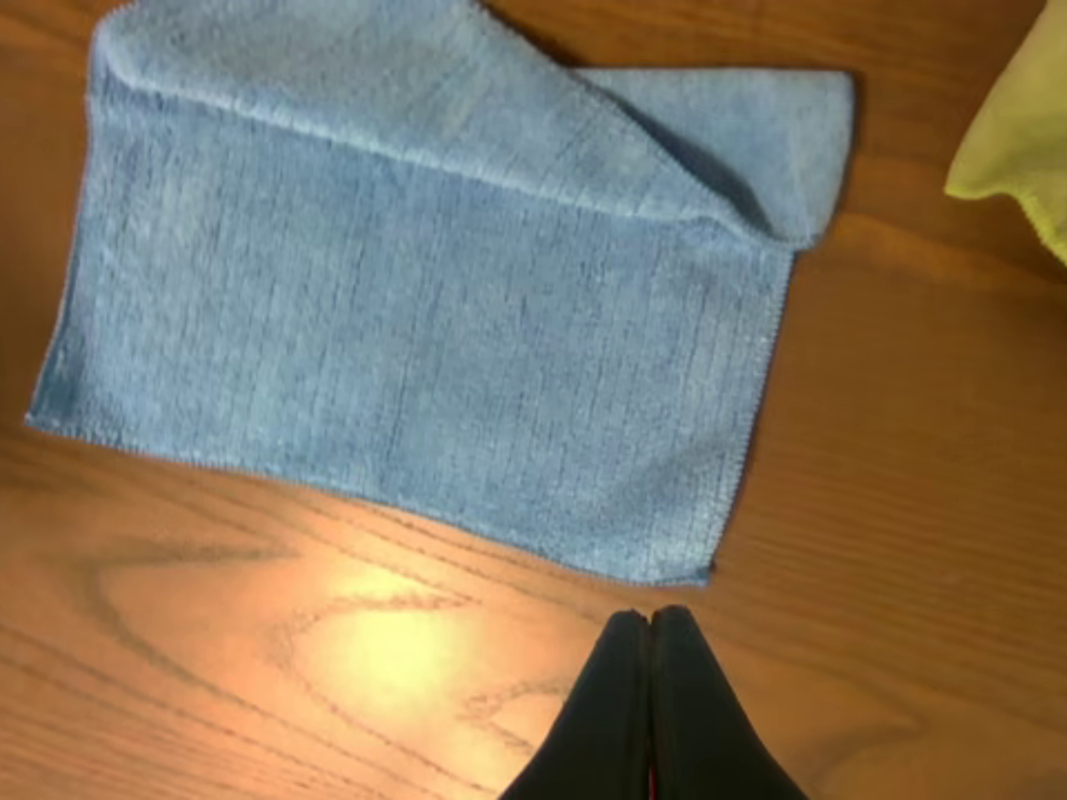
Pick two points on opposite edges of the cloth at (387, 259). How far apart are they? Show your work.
Real size ≈ 31.3 cm
Edges: (81, 199), (772, 335)
Size in the image = sqrt((772 - 81)^2 + (335 - 199)^2) = 704 px
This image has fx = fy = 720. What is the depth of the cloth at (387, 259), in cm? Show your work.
Distance = focal length * real size / size in the image = 720 * 31.3 / 704 = 32.0 cm
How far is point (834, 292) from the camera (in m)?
0.298
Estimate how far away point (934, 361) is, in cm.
29.5
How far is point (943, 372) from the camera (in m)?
0.295
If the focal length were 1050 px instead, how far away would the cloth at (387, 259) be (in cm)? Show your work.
Distance = focal length * real size / size in the image = 1050 * 31.3 / 704 = 46.7 cm
